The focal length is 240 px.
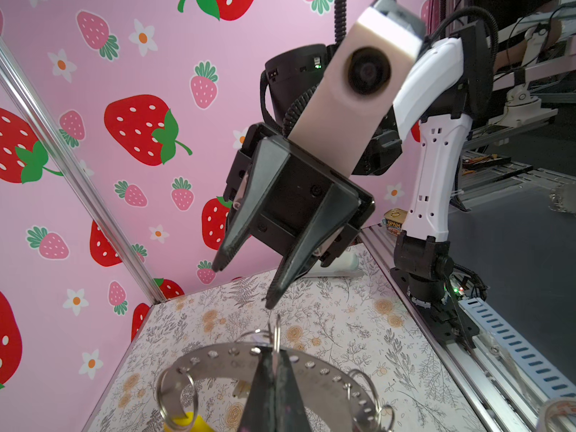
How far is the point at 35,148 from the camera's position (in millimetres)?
583

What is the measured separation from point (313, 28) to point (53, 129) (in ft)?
2.30

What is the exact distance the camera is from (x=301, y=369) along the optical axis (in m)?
0.10

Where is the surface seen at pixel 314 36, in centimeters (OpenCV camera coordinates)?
(5.9, -38.6, 58.1)

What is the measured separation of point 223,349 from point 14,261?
2.183ft

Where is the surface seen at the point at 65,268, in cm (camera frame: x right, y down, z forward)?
(-55.6, 12.2, 56.8)

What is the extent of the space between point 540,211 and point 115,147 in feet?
3.66

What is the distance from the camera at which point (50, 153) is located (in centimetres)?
61.5

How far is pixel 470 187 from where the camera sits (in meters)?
0.83

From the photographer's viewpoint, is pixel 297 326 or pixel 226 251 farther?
pixel 297 326

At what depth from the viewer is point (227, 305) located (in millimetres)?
675

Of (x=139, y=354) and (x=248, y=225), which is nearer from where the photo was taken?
(x=248, y=225)

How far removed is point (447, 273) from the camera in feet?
1.49

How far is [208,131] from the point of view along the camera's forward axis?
643mm

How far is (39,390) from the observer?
17.33 inches

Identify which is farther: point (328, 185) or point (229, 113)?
point (229, 113)

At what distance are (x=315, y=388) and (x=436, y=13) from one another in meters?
0.77
